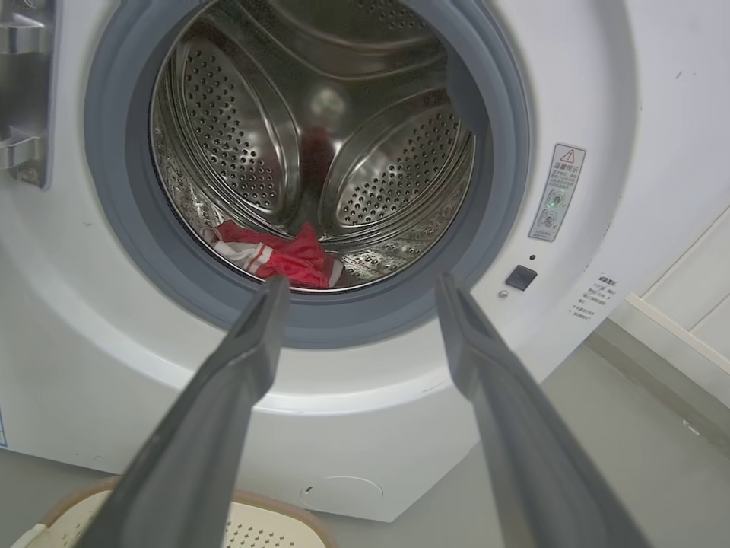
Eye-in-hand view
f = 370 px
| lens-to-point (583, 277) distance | 328 mm |
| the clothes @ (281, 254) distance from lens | 451 mm |
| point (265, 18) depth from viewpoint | 538 mm |
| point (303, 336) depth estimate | 378 mm |
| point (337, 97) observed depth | 604 mm |
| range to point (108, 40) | 233 mm |
